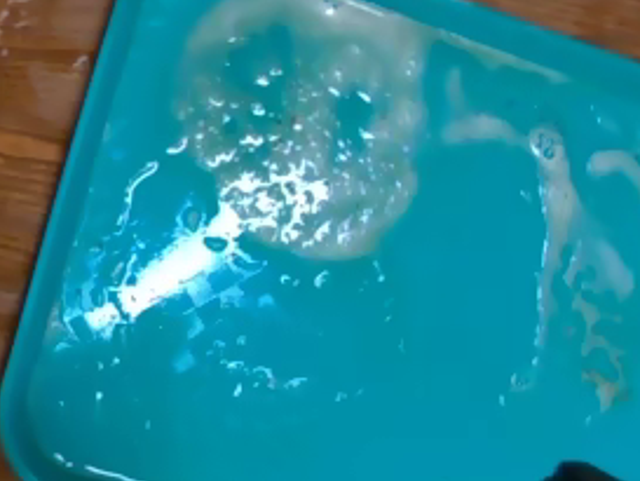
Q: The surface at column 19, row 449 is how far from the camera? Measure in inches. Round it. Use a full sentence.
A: The camera's distance to the surface at column 19, row 449 comes out to 13 in.
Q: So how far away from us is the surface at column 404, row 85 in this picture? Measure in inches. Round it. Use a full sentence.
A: The camera is separated from the surface at column 404, row 85 by 17 in.
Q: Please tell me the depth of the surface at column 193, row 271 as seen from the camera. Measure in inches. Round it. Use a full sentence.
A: The picture puts the surface at column 193, row 271 at a depth of 15 in.
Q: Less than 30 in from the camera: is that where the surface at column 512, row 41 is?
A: yes
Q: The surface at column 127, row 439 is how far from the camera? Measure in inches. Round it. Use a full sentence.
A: The picture puts the surface at column 127, row 439 at a depth of 14 in.
